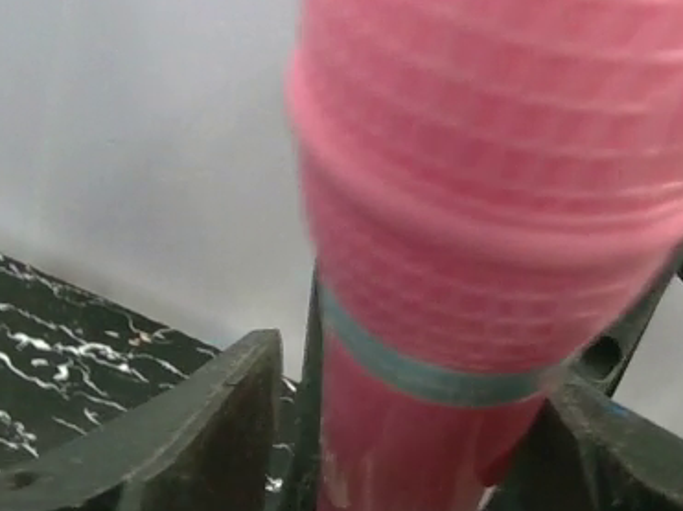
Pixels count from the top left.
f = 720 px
distance from camera to pixel column 275, row 151?
0.617 meters
Range to pixel column 374, row 304?
0.073 meters
Order pixel column 442, row 79 and pixel column 494, row 335 by distance to the camera: which is closest?
pixel column 442, row 79
